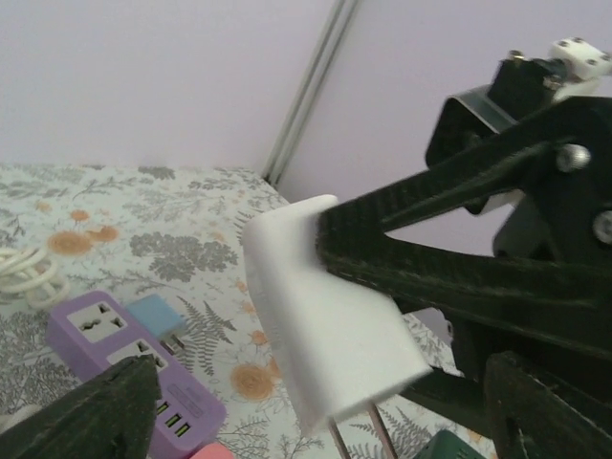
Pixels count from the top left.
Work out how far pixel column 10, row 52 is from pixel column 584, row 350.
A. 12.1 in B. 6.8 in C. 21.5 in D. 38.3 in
C
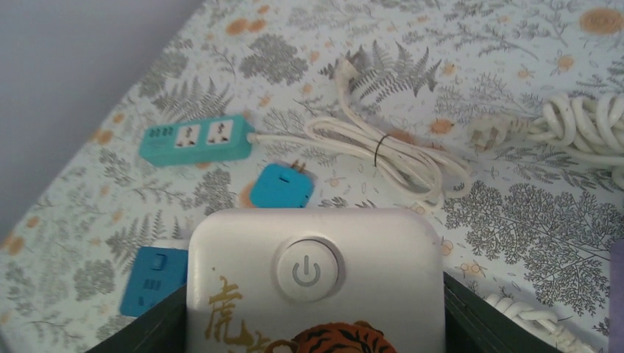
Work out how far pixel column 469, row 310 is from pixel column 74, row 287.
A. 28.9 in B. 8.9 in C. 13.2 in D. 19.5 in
D
